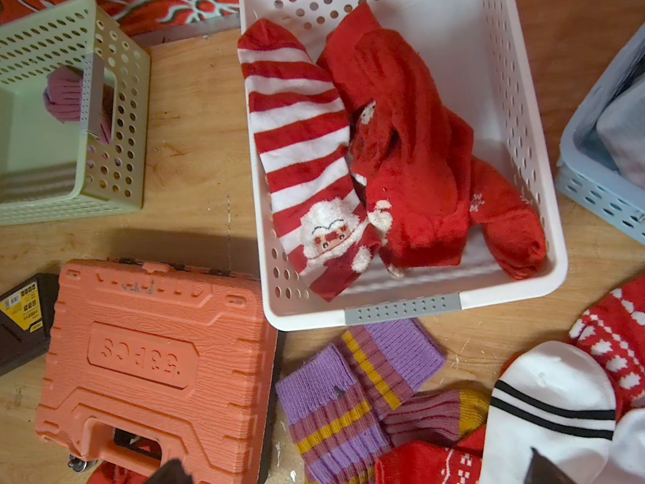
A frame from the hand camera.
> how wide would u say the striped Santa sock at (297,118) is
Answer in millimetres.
69 mm
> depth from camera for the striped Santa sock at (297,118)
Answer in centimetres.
28.2 cm
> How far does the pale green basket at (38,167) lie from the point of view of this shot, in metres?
0.500 m
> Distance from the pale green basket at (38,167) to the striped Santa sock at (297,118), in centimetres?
46.5 cm
